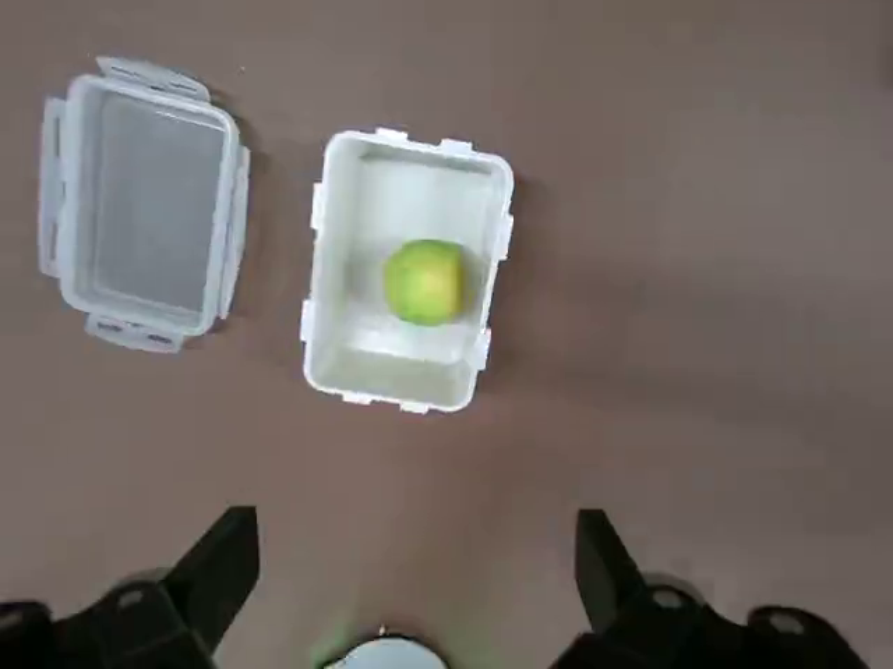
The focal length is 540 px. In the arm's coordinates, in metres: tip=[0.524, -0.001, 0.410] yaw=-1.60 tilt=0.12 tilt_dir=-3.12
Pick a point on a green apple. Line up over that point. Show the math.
Green apple: pixel (426, 283)
Where the gripper would land: (443, 304)
Offset right in the image ≈ -0.015 m
Offset up in the image ≈ 0.020 m
Image right, in the arm's axes = (cos(yaw), sin(yaw)) = (cos(-1.60), sin(-1.60)) = (-0.029, -1.000)
Image up, in the arm's axes = (-sin(yaw), cos(yaw)) = (1.000, -0.029)
Move = offset right × image right + offset up × image up = -0.015 × (-0.029, -1.000) + 0.020 × (1.000, -0.029) = (0.020, 0.014) m
Target = tip + move = (0.524, -0.001) + (0.020, 0.014) = (0.544, 0.013) m
Distance to move = √(0.020² + 0.014²) = 0.024 m
Already lined up (within 0.02 m)? 0.024 ≥ 0.02, so no
